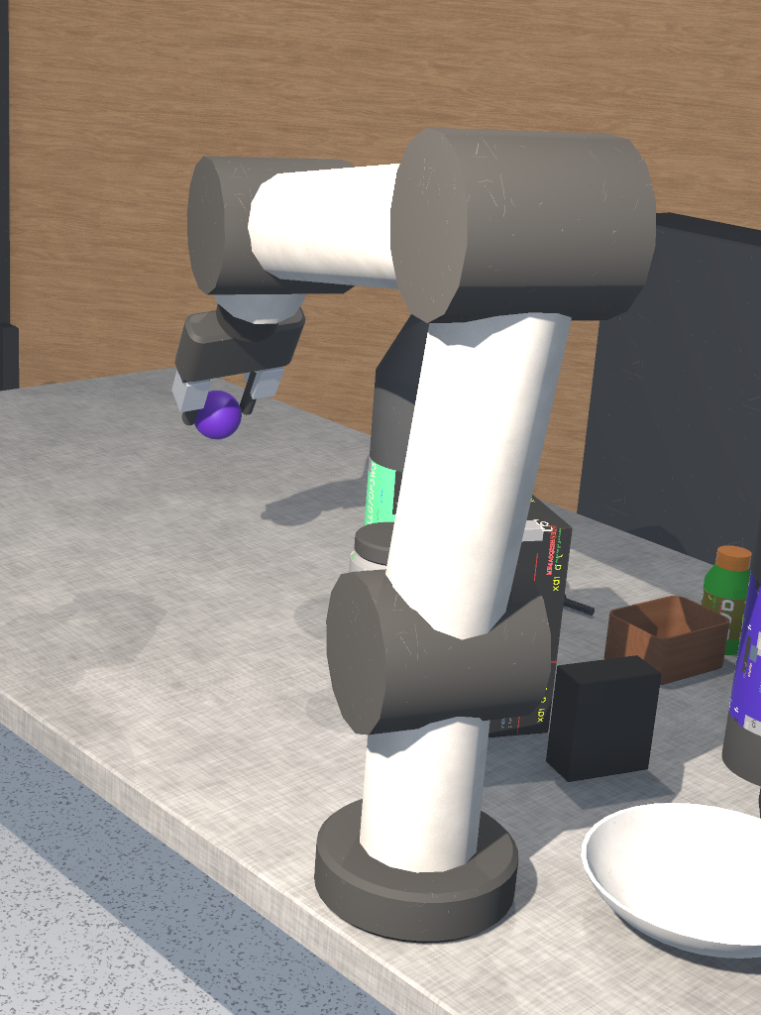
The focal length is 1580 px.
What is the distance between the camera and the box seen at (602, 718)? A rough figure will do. ~116 cm.
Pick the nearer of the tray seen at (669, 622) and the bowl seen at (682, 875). The bowl.
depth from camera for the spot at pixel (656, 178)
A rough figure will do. ~368 cm.
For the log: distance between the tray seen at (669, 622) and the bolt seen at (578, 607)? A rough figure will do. ~9 cm.
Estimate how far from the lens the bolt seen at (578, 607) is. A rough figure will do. ~148 cm.
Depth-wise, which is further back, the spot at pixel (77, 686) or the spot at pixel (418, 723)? The spot at pixel (77, 686).
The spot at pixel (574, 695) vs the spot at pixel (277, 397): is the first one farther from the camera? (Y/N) N.
